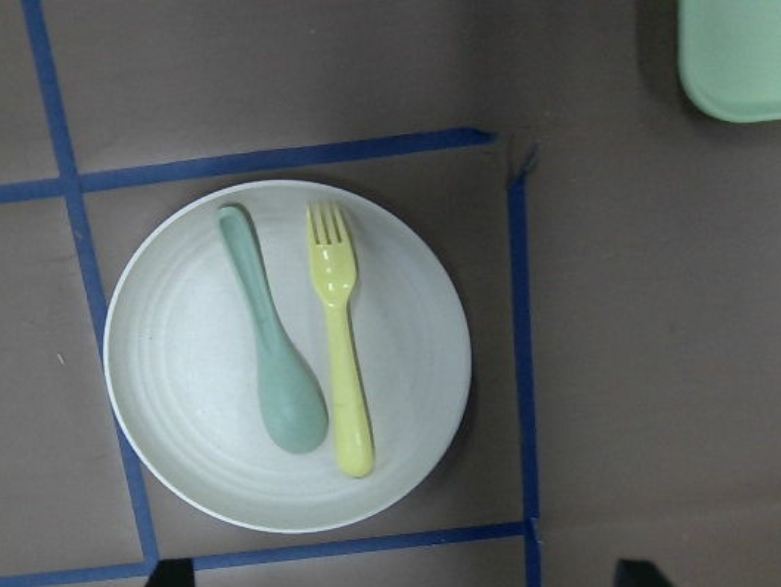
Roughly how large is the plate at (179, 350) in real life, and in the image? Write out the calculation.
Real span ≈ 20.5 cm
Edges: (105, 356), (469, 356)
Apparent span = 469 - 105 = 364 px
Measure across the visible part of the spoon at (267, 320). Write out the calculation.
Real span ≈ 15.0 cm
Edges: (234, 204), (305, 452)
Apparent span = sqrt((305 - 234)^2 + (452 - 204)^2) = 258 px
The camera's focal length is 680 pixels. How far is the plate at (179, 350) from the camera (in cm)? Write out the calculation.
Depth = focal length * real span / apparent span = 680 * 20.5 / 364 = 38.3 cm
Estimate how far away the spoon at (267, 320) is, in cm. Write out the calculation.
Depth = focal length * real span / apparent span = 680 * 15.0 / 258 = 39.5 cm
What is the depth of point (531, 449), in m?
0.416
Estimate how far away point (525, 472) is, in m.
0.420
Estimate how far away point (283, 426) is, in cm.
40.0
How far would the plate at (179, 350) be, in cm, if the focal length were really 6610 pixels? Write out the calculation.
Depth = focal length * real span / apparent span = 6610 * 20.5 / 364 = 372.3 cm
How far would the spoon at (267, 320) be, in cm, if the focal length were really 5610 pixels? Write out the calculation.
Depth = focal length * real span / apparent span = 5610 * 15.0 / 258 = 326.2 cm
